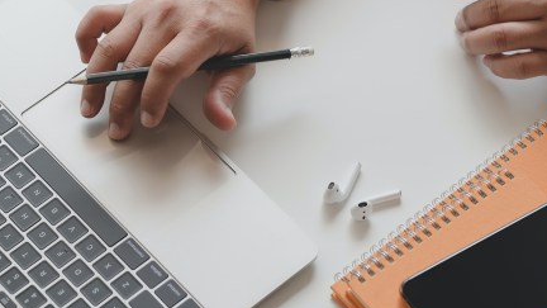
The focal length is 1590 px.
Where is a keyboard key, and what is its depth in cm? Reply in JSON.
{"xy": [76, 197], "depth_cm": 113.5}
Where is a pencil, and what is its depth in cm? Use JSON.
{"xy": [205, 66], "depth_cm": 119.3}
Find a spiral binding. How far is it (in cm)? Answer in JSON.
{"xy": [443, 208], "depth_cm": 114.8}
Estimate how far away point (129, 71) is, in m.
1.17
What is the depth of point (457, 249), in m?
1.13
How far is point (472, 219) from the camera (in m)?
1.14
